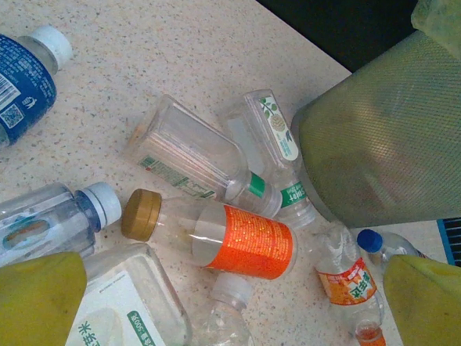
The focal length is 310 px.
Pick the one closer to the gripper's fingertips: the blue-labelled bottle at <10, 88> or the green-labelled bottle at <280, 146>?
the blue-labelled bottle
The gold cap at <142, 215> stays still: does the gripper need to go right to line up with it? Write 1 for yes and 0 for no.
0
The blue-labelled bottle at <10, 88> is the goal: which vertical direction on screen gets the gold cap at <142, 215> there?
up
